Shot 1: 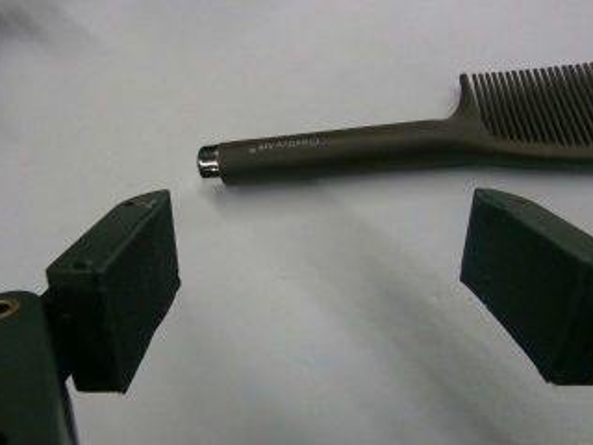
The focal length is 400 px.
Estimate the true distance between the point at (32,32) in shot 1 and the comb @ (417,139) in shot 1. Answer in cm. 29.4 cm
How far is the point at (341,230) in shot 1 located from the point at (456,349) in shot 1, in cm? 5.9 cm
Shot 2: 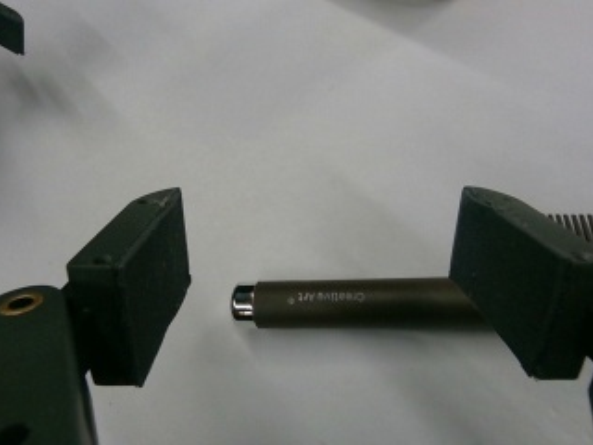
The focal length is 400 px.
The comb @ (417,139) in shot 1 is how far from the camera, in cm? 15.7 cm
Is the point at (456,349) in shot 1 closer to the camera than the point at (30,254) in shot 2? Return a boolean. true
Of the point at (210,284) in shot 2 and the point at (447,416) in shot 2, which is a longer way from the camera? the point at (210,284) in shot 2
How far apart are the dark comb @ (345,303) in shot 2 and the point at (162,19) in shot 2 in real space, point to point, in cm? 26.8 cm
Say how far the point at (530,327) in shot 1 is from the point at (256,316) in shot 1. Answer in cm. 9.7 cm
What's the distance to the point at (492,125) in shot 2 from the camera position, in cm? 18.7 cm
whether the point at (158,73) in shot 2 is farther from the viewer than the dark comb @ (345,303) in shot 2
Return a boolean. true
